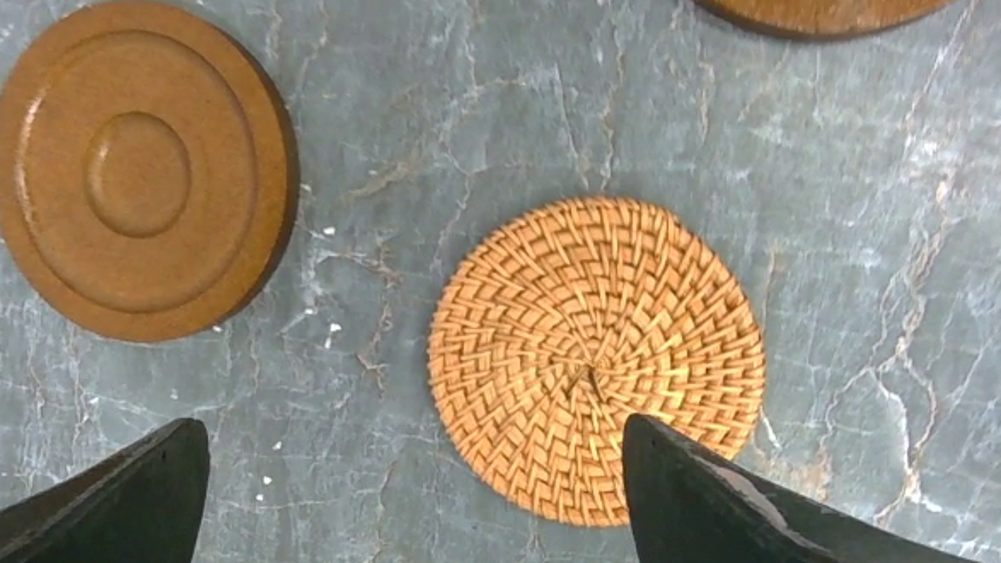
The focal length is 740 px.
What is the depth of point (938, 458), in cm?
20.7
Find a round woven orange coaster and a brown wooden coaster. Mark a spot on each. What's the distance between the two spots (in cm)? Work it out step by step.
Round woven orange coaster: at (592, 331), depth ≈ 21.9 cm
Brown wooden coaster: at (140, 156), depth ≈ 24.3 cm
Difference across the image ≈ 15.5 cm
Depth difference = 24.3 − 21.9 = 2.4 cm
Total distance = √(difference across the image² + depth difference²) = √(15.5² + 2.4²) = 15.7 cm
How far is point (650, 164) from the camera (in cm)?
21.3
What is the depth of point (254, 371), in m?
0.254
